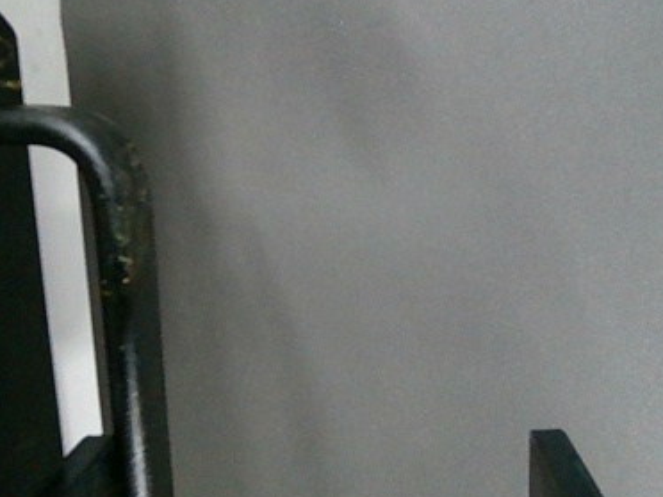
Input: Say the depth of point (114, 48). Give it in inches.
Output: 11.3
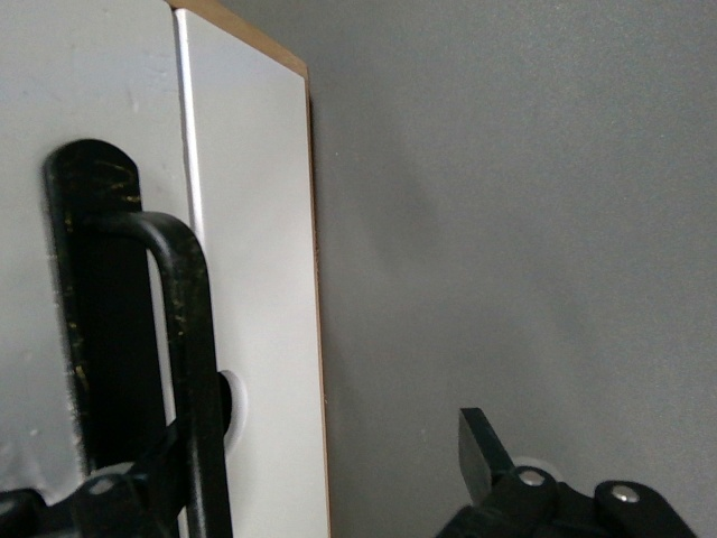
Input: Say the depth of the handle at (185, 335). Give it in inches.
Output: 4.7
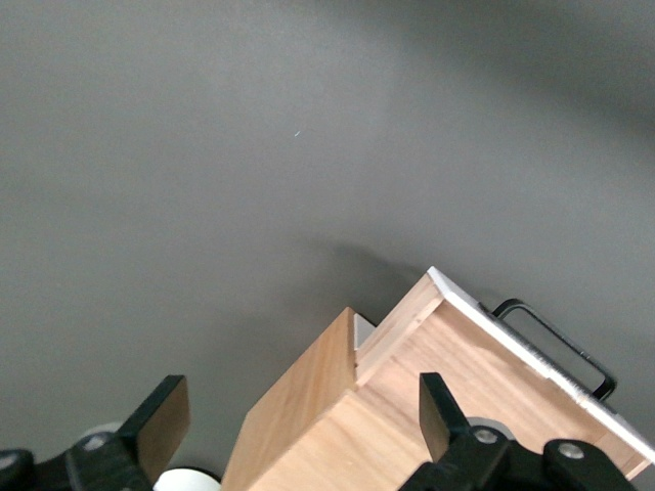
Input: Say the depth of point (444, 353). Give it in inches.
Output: 18.7
